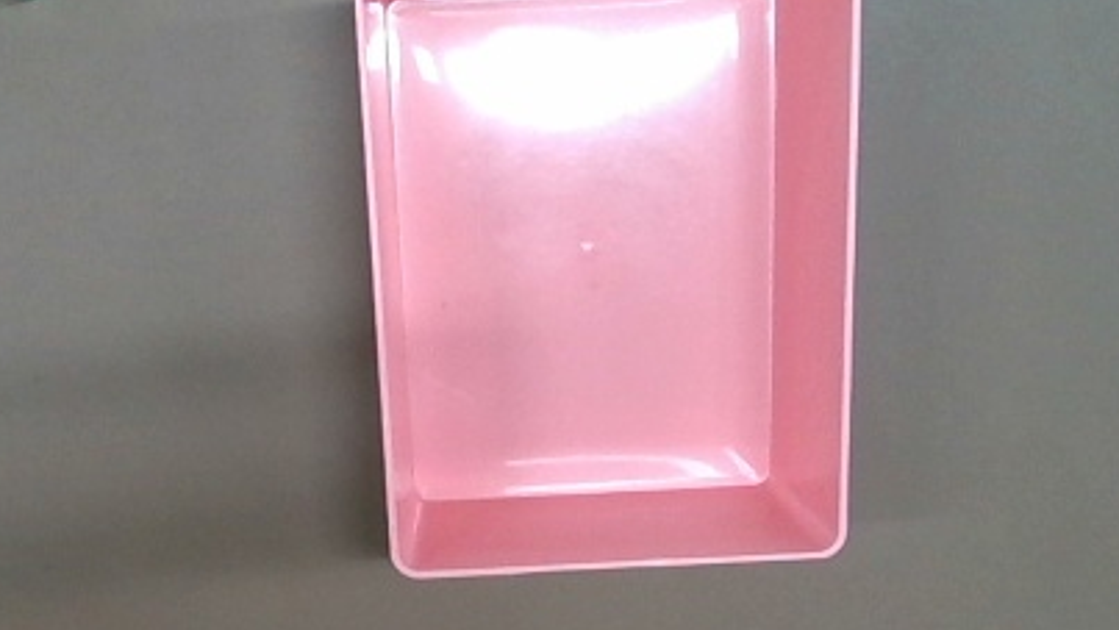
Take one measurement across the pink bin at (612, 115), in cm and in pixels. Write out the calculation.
Physical span ≈ 25.2 cm
Opposite edges: (376, 261), (850, 235)
Span in pixels = √((850 - 376)² + (261 - 235)²) = 475 px
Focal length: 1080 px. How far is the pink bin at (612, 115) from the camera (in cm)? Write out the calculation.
Distance from the camera = focal length × physical span / span in pixels = 1080 × 25.2 / 475 = 57.3 cm
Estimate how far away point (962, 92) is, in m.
0.607
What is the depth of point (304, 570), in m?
0.684
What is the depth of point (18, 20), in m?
0.615
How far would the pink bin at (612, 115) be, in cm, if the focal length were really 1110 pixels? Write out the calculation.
Distance from the camera = focal length × physical span / span in pixels = 1110 × 25.2 / 475 = 58.9 cm
